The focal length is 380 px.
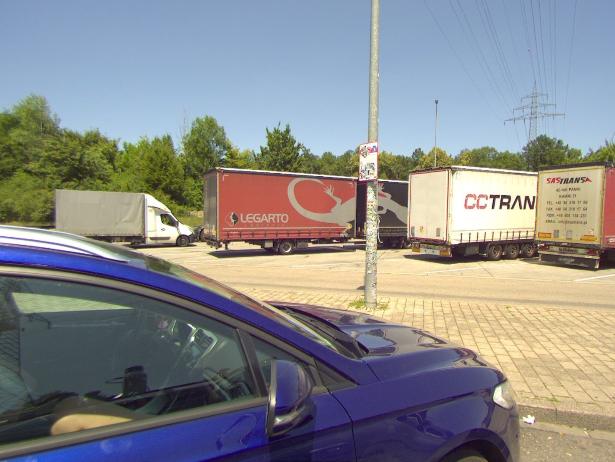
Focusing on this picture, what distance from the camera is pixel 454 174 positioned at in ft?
51.4

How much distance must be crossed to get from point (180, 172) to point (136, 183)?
14.7ft

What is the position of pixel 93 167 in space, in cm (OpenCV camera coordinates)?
(-2246, -642, 4070)

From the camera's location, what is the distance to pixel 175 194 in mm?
38634

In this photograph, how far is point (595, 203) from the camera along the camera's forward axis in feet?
45.1

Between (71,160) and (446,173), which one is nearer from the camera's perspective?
(446,173)

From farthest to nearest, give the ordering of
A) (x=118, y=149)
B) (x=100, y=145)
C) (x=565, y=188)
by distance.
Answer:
(x=118, y=149) → (x=100, y=145) → (x=565, y=188)

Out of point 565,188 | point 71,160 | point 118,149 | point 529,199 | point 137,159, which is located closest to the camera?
point 565,188

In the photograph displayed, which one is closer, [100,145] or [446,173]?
[446,173]

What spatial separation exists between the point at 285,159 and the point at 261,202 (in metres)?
27.4

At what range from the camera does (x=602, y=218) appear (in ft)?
46.1

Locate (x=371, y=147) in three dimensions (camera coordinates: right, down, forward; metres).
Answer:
(1.09, -1.36, 6.36)

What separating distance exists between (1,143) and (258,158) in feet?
89.5

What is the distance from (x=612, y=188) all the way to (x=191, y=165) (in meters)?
37.0

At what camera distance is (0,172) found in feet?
131

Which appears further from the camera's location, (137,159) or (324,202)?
(137,159)

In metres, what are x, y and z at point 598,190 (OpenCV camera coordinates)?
(10.89, -1.46, 13.76)

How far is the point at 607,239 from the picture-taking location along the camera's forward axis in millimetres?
14157

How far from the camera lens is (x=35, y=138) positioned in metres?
42.7

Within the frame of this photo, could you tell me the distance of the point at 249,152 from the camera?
46137 millimetres

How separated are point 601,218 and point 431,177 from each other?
652 centimetres

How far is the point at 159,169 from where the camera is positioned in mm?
37508

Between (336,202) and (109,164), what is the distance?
32.0 metres
